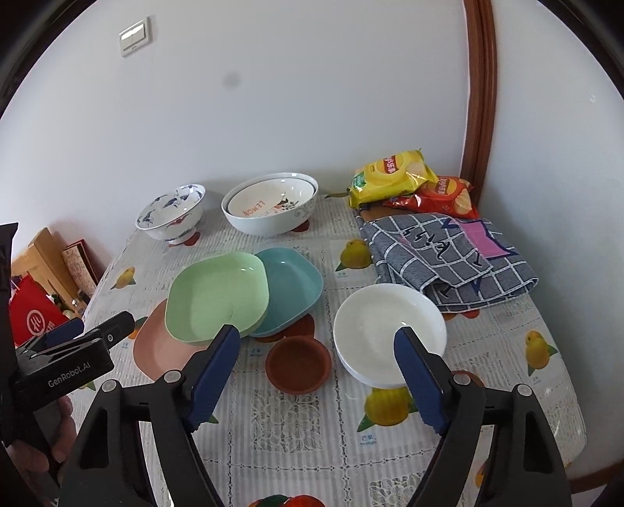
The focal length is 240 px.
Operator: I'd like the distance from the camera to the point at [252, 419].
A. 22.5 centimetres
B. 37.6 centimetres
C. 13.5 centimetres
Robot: A
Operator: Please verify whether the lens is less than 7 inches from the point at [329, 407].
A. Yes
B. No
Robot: B
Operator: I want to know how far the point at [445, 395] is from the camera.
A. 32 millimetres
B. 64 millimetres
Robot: B
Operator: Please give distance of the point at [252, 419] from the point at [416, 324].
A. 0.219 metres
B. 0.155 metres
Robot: A
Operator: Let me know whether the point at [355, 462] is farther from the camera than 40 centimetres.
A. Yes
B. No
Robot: B
